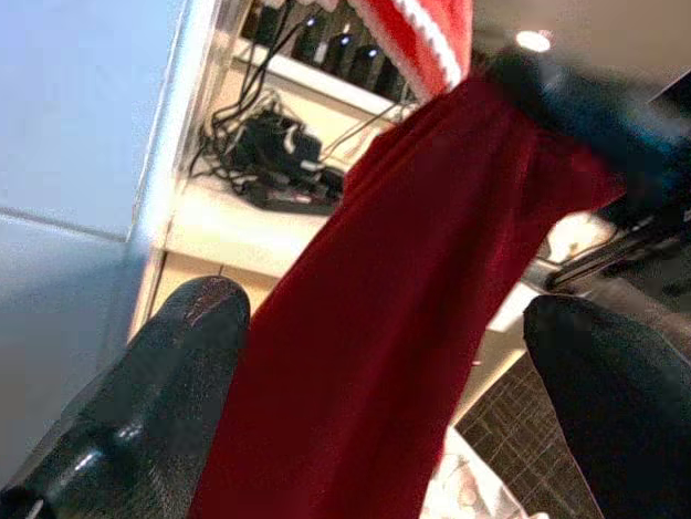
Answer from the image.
### Of the surface at (166, 60) and the surface at (544, 380), which lies nearer to the camera?
A. the surface at (544, 380)
B. the surface at (166, 60)
A.

### Is the surface at (30, 301) less than 600 millimetres away from where the picture was taken?
A. No
B. Yes
B.

### What depth does the camera see the surface at (107, 239) at?
A. 139 millimetres
B. 225 millimetres
B.

### Which of these is closer to the viewer: the surface at (563, 416) or the surface at (13, 162)?
A. the surface at (13, 162)
B. the surface at (563, 416)
B.

### Quick check: how far is the surface at (134, 54) from the surface at (544, 380)?
A. 421 millimetres
B. 206 millimetres
B.

